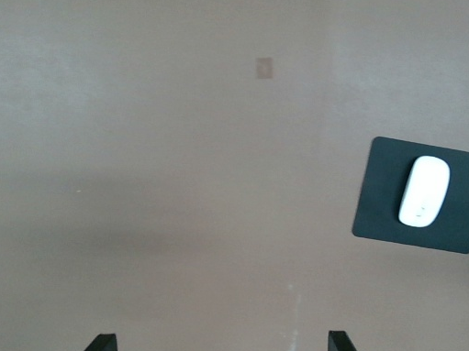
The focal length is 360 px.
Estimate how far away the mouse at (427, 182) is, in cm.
55.0
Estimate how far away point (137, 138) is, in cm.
54.7
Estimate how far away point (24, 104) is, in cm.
53.6
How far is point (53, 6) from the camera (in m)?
0.509
